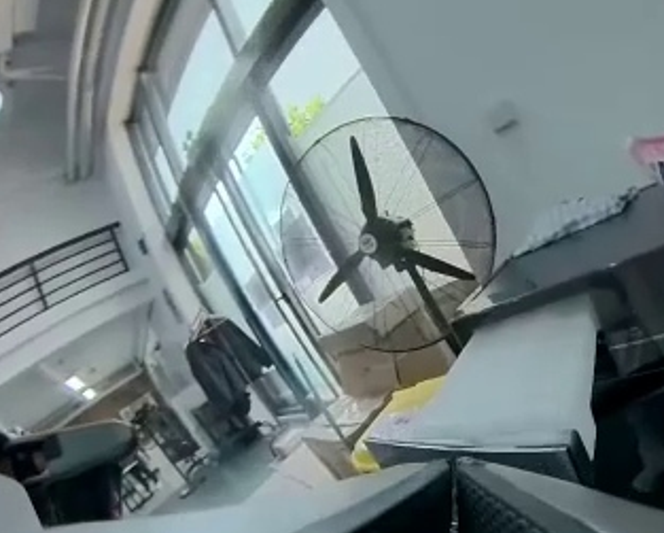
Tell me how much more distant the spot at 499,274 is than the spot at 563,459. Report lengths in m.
0.397

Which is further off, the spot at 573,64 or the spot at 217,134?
spot at 217,134

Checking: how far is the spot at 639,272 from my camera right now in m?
0.214

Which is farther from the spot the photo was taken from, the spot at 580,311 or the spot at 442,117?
spot at 442,117

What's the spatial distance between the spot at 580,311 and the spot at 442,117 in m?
1.004

